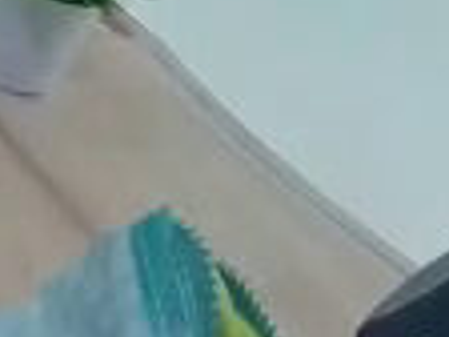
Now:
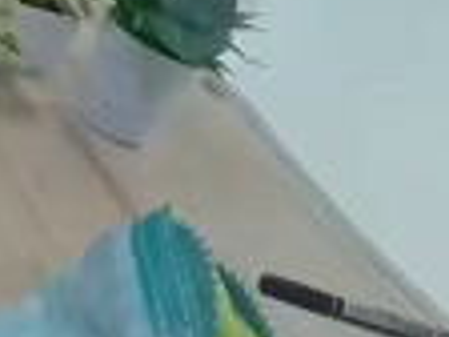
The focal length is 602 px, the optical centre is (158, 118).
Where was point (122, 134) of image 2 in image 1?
[20, 86]
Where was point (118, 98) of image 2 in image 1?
[7, 48]
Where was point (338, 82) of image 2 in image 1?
[253, 11]
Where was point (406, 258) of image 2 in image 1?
[336, 181]
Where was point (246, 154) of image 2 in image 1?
[155, 93]
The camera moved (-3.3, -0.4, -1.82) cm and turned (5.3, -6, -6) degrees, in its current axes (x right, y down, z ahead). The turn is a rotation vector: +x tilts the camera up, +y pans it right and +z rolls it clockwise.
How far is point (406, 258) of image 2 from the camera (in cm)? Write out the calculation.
In image 1: (336, 181)
Lens distortion: too large to triangulate
Depth by eye: about 98.6 cm
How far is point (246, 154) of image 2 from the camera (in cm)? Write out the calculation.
In image 1: (155, 93)
Lens distortion: small
With the camera's turn undone = (155, 93) rotated by (-5.3, 6, 6) degrees = (218, 152)
Shift in x = 218 - 246 = -28 px
Pixels from centre = 218 - 158 = 60 px
Depth = (focal length * move right - pixels from centre * move ahead) / shift = (602 * (-3.3) - 60 * (-1.82)) / (-28) = (-1986.6 - (-109.2)) / (-28) = -1877.4 / (-28) = 67.0 cm
